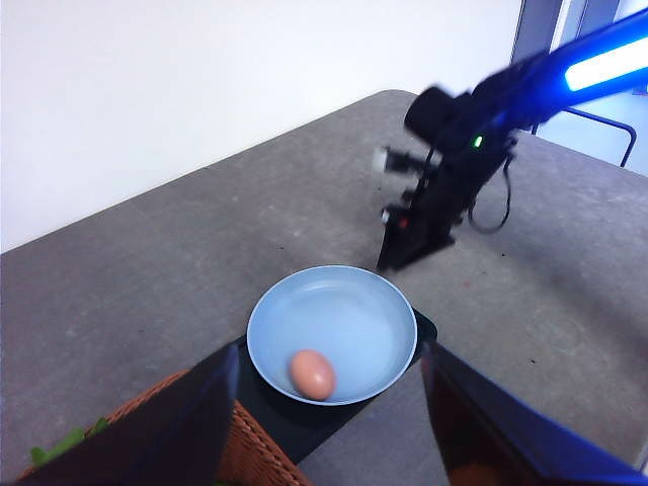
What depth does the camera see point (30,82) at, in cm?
63.8
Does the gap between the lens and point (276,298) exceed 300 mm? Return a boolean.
True
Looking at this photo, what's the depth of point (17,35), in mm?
601
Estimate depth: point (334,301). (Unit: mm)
622
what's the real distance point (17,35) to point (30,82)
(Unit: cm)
6.2
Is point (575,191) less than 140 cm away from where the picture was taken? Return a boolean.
True
